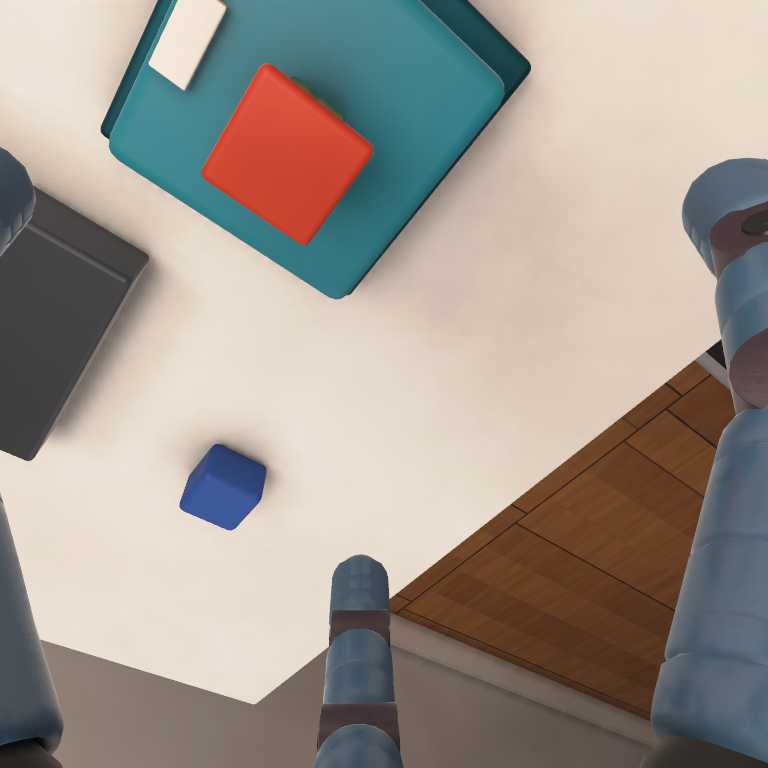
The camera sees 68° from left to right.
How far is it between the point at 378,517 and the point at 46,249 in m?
0.333

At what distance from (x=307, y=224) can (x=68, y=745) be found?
134.7cm

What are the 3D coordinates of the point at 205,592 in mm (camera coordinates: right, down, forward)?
(-180, 210, 571)

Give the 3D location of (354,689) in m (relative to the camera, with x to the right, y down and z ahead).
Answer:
(-0.007, 0.072, 0.135)

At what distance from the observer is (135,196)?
0.340m

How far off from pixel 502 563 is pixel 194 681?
1241mm

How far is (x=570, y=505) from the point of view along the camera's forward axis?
5.254 ft

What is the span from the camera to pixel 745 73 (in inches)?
12.23

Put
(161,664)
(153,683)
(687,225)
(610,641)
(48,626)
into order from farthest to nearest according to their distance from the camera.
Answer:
(610,641) → (153,683) → (161,664) → (48,626) → (687,225)

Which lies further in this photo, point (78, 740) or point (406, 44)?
point (78, 740)

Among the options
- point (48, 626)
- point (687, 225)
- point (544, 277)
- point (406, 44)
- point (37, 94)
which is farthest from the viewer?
point (48, 626)

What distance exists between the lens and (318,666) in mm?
1609

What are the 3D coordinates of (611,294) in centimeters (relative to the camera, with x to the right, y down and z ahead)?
(15.5, -6.1, 38.8)

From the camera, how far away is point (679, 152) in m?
0.334

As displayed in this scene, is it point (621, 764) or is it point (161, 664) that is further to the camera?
point (621, 764)

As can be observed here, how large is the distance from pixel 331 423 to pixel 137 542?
23.2cm

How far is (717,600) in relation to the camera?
0.054m

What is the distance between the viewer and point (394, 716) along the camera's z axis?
5.04 inches

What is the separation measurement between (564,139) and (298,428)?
274 mm

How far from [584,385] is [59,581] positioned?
521mm

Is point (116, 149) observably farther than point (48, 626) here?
No

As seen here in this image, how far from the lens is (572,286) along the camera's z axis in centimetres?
38.3

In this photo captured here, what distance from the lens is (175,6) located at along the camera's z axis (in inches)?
8.47
